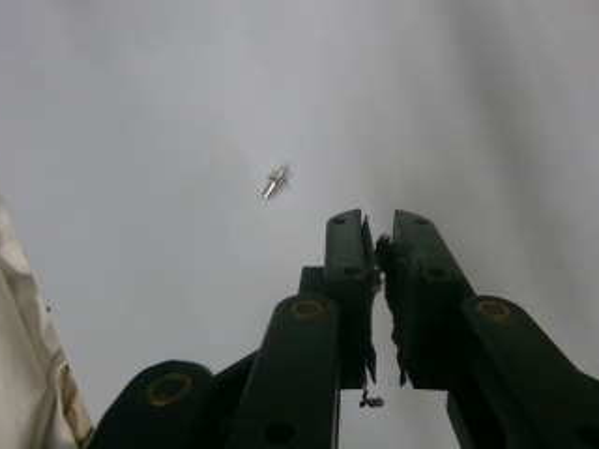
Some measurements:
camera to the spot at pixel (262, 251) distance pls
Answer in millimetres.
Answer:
208mm
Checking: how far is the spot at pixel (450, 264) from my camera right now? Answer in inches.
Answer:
3.1in
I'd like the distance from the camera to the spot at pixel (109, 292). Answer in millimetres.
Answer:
216mm
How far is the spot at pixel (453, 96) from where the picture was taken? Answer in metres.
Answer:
0.197m
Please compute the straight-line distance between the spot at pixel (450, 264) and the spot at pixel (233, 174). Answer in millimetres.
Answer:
148mm
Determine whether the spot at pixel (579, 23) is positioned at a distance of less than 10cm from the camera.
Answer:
No
